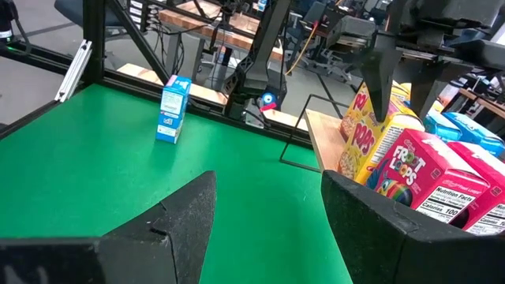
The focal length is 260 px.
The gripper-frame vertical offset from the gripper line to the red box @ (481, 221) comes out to 9 centimetres down.
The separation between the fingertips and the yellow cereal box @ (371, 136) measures 24 centimetres.
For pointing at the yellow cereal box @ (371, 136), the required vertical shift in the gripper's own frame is down.
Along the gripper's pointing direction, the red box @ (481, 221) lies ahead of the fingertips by 9 centimetres.
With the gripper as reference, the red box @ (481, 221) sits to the right.
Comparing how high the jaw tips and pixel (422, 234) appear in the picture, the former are higher.
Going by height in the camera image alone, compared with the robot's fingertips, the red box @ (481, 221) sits lower.
